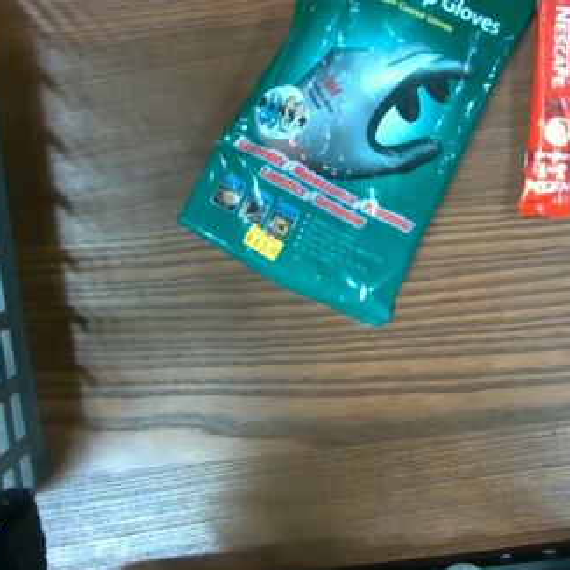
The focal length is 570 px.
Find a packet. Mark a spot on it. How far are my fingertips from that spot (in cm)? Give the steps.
Where the fingertips would meet: at (312, 518), depth ≈ 9.5 cm
Packet: at (323, 183), depth ≈ 33.5 cm
Forward = object depth - fingertip depth = 33.5 - 9.5 = 24.0 cm
Right of the fingertips ≈ 0.4 cm
Down from the fingertips ≈ -11.3 cm
Distance = sqrt(forward^2 + right^2 + down^2) = sqrt(24.0^2 + 0.4^2 + (-11.3)^2) = 26.5 cm
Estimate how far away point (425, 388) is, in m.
0.37
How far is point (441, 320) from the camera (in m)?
0.36
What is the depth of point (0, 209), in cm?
32.4
